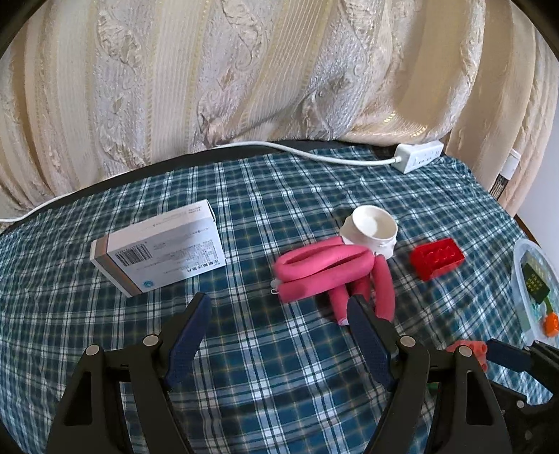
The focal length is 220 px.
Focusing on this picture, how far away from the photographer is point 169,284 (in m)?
0.170

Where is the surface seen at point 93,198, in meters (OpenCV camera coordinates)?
(-0.297, -0.051, 0.260)

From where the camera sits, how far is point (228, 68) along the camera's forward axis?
0.789 feet

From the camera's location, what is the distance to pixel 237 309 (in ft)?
0.529

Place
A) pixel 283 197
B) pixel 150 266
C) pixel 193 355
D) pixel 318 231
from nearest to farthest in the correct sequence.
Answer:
1. pixel 193 355
2. pixel 150 266
3. pixel 318 231
4. pixel 283 197

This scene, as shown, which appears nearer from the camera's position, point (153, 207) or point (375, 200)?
point (153, 207)

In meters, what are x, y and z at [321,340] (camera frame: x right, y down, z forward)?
(0.031, 0.083, 0.145)

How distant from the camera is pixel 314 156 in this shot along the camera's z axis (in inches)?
12.39

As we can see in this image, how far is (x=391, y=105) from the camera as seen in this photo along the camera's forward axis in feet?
1.092

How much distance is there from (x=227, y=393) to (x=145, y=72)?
368 mm

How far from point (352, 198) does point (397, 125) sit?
195 millimetres

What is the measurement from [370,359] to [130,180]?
1.221 feet

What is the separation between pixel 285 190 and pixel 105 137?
0.293m

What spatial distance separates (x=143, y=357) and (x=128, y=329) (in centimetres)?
11.8

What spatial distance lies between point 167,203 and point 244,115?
16.6cm

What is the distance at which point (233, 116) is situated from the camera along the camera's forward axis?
11.60 inches

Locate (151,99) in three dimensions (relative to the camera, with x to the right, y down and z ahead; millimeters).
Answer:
(-182, -186, 239)

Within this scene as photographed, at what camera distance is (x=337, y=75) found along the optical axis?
0.230 m

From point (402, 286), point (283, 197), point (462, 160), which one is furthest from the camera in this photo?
point (462, 160)

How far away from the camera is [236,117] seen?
0.973 ft

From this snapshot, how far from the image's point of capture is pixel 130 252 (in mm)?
130

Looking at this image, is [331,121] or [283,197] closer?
[283,197]

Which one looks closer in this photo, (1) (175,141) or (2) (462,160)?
(1) (175,141)
